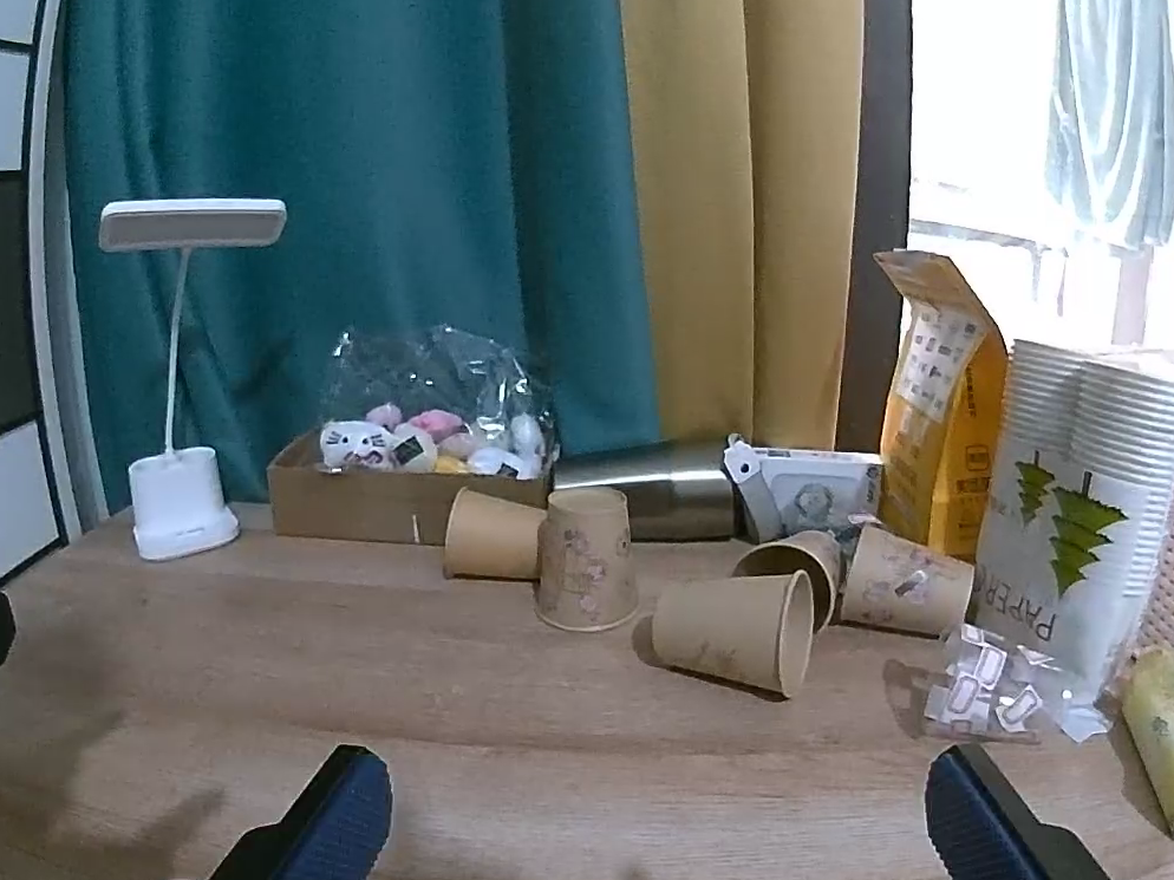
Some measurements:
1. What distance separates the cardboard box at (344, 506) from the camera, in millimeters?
About 596 mm.
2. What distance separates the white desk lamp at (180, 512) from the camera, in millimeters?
About 575 mm.
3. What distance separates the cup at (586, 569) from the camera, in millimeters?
About 485 mm.
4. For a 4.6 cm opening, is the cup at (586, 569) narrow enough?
nope
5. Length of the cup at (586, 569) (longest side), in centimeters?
Roughly 9.8 cm.
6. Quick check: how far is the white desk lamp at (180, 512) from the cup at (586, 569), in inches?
Straight line: 16.2 in.
